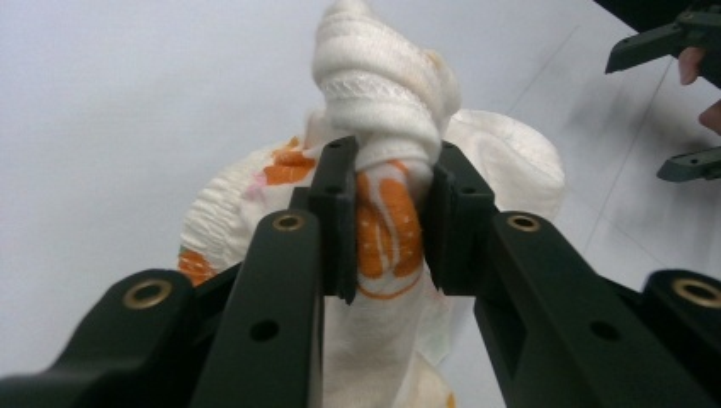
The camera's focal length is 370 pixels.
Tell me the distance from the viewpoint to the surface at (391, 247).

92 millimeters

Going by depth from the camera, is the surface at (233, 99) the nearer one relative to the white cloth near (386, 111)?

no

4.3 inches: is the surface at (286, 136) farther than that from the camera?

yes

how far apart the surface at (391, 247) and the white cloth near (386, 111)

34 millimeters

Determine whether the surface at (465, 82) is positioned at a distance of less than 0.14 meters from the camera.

no

